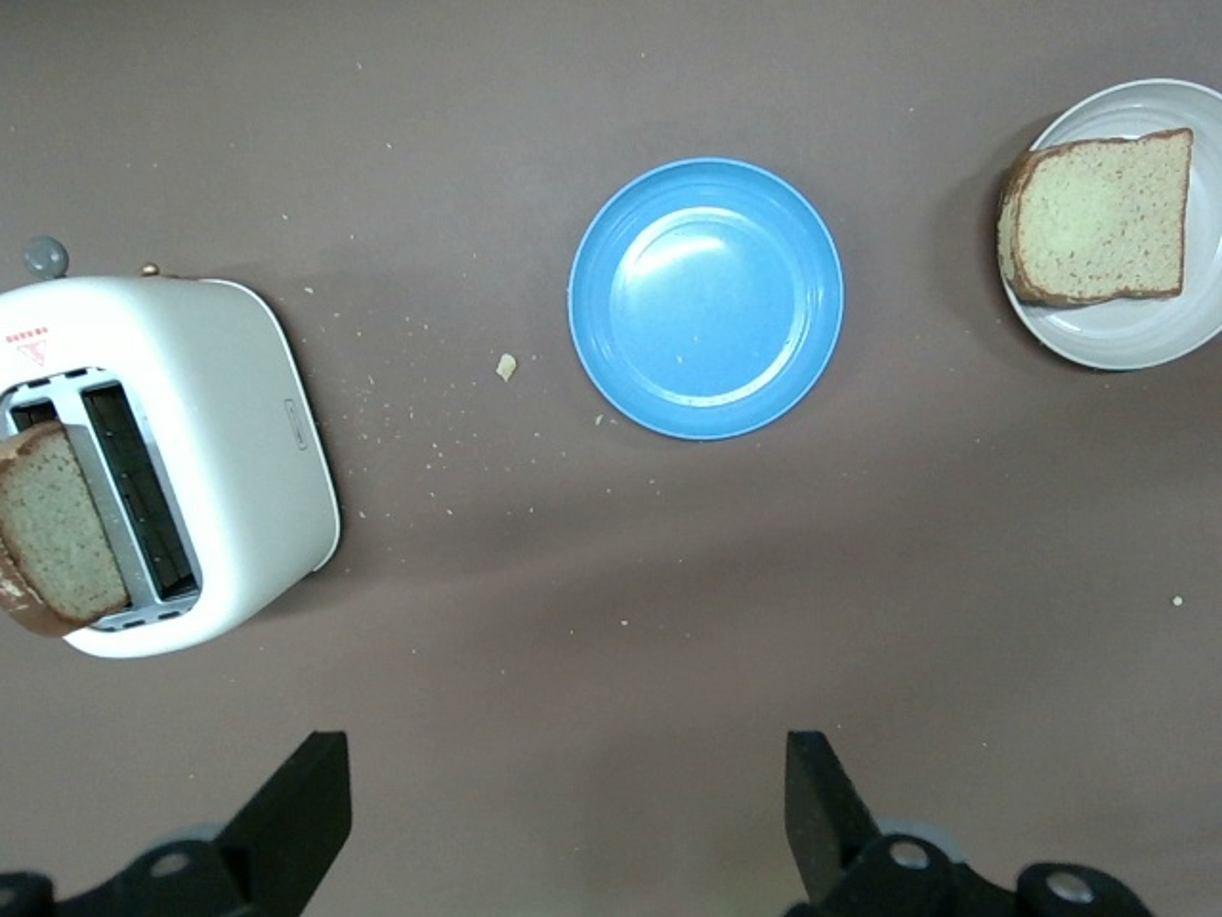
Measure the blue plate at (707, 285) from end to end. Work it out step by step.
Real size ≈ 19.9 cm
Edges: (706, 159), (706, 438)
Size in the image = 438 - 159 = 279 px
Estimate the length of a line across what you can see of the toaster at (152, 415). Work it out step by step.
Real size ≈ 21.0 cm
Edges: (109, 278), (222, 631)
Size in the image = √((222 - 109)² + (631 - 278)²) = 371 px
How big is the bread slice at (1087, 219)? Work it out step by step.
Real size ≈ 13.7 cm
Edges: (998, 228), (1185, 211)
Size in the image = √((1185 - 998)² + (228 - 211)²) = 188 px
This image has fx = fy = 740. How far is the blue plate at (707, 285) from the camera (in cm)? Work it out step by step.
Distance = focal length × real size / size in the image = 740 × 19.9 / 279 = 52.8 cm
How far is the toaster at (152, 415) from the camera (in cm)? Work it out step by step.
Distance = focal length × real size / size in the image = 740 × 21.0 / 371 = 41.9 cm
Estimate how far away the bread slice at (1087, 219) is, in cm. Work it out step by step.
Distance = focal length × real size / size in the image = 740 × 13.7 / 188 = 53.9 cm
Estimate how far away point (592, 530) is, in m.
0.59
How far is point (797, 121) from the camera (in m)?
0.53
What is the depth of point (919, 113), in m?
0.53
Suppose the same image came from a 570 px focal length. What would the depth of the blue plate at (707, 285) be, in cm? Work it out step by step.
Distance = focal length × real size / size in the image = 570 × 19.9 / 279 = 40.7 cm
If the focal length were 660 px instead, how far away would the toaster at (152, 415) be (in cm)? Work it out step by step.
Distance = focal length × real size / size in the image = 660 × 21.0 / 371 = 37.4 cm
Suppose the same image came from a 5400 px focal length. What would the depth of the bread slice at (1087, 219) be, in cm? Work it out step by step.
Distance = focal length × real size / size in the image = 5400 × 13.7 / 188 = 393.5 cm
